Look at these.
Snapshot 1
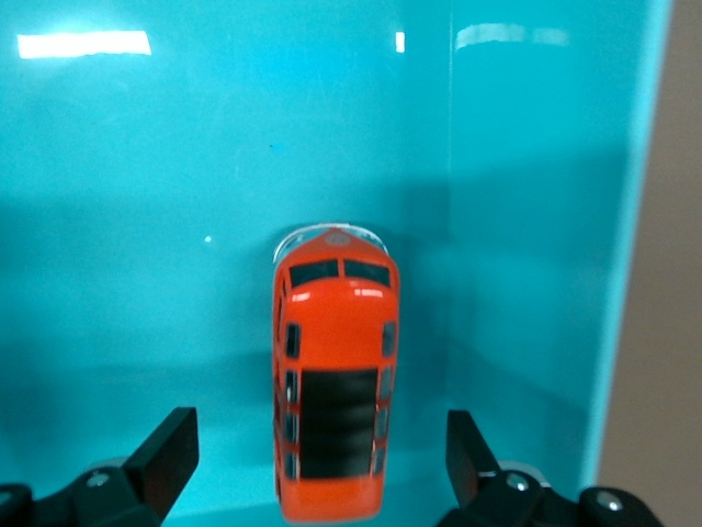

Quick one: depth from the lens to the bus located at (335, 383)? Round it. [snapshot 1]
0.16m
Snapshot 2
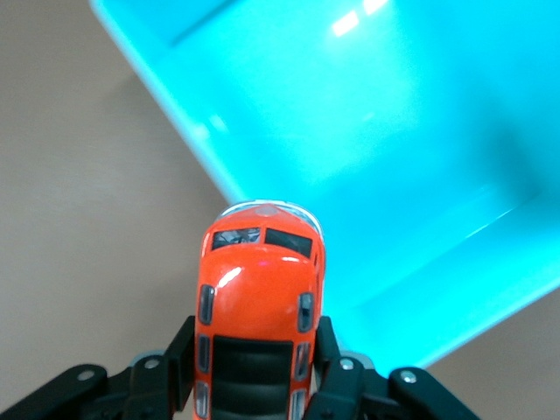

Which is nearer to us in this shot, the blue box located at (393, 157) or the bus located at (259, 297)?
the bus
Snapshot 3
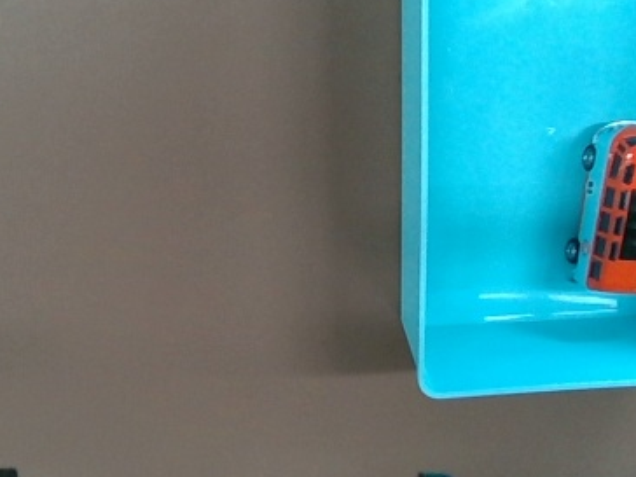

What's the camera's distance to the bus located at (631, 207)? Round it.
0.48m
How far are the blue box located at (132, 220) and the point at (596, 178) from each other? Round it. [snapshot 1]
0.17m
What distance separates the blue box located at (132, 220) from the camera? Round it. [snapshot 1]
0.18m
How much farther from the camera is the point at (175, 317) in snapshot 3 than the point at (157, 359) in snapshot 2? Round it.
0.41m
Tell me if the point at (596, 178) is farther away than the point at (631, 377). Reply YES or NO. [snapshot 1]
NO
